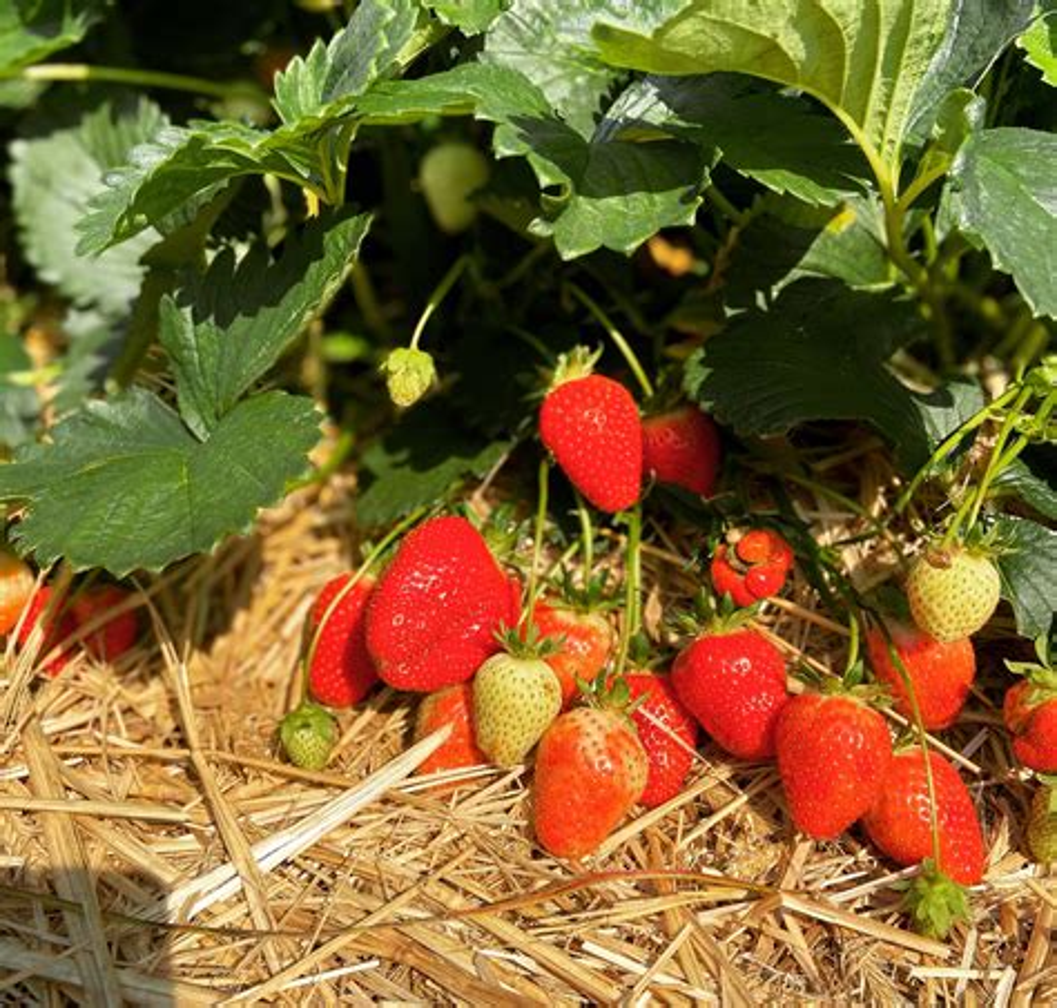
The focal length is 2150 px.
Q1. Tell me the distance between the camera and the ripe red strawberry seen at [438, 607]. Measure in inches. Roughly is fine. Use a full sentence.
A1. In camera coordinates, the ripe red strawberry seen at [438, 607] has a depth of 23 inches.

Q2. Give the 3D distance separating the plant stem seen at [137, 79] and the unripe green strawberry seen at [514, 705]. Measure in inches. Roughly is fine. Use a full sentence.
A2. The 3D distance between the plant stem seen at [137, 79] and the unripe green strawberry seen at [514, 705] comes to 10 inches.

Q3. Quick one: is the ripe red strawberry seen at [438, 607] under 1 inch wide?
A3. No.

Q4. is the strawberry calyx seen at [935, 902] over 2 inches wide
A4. No.

